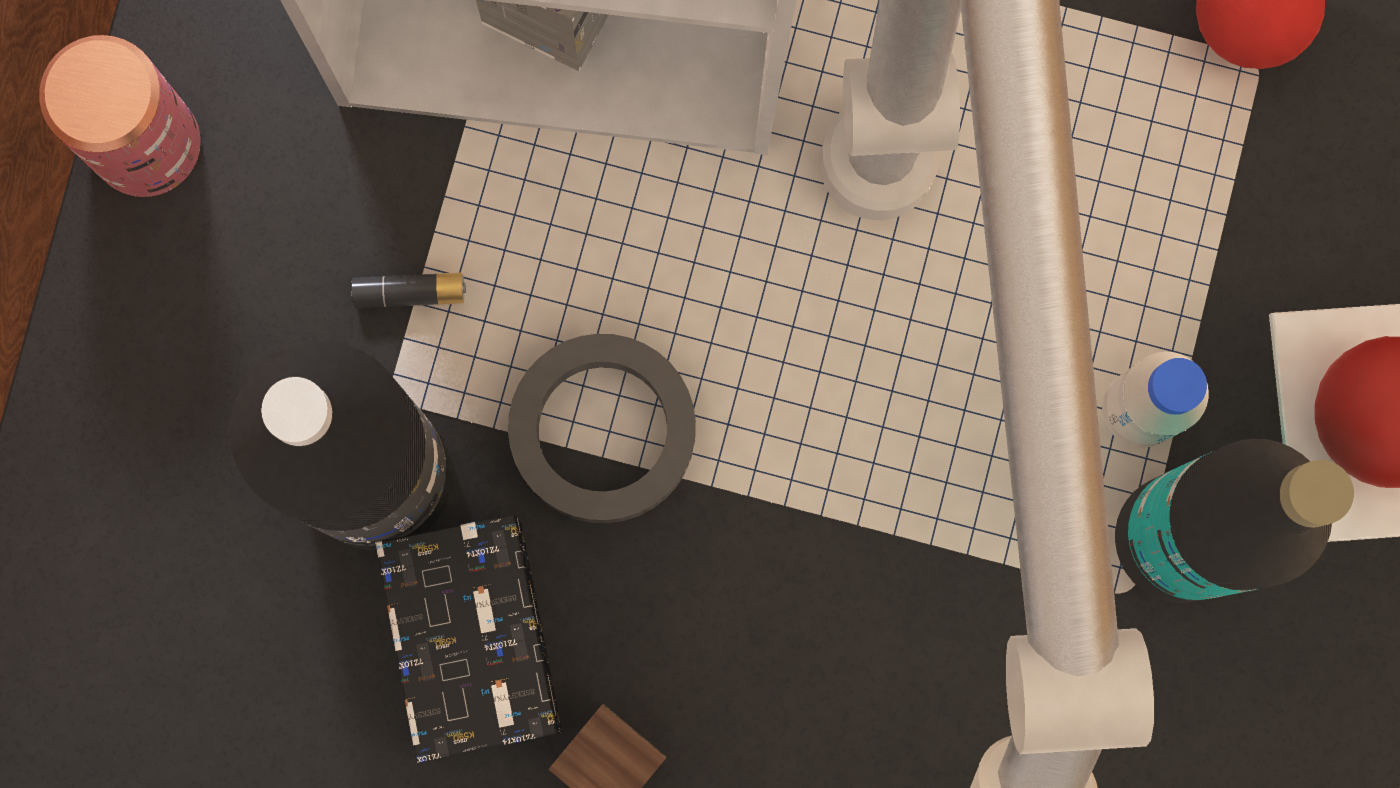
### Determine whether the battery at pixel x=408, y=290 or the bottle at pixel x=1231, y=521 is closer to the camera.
bottle

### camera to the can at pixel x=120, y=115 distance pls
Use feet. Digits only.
4.2

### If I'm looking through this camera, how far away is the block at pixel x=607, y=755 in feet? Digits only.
4.3

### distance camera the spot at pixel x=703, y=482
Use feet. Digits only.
4.5

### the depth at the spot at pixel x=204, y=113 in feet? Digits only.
4.6

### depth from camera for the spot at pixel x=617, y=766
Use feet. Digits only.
4.3

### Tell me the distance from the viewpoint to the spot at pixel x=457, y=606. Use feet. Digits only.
4.2

